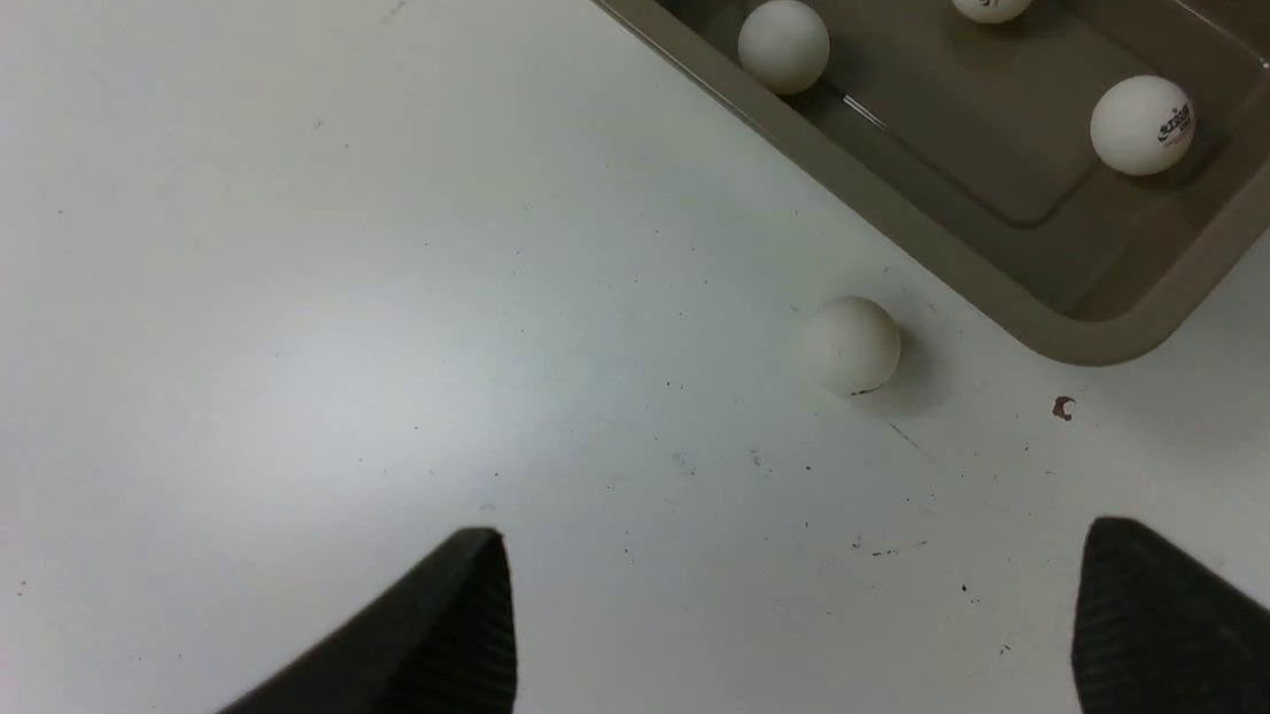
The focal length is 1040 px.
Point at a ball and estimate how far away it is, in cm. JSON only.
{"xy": [852, 343], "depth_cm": 40.8}
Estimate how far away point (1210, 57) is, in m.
0.468
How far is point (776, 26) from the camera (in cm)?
44.9
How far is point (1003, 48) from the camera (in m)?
0.477
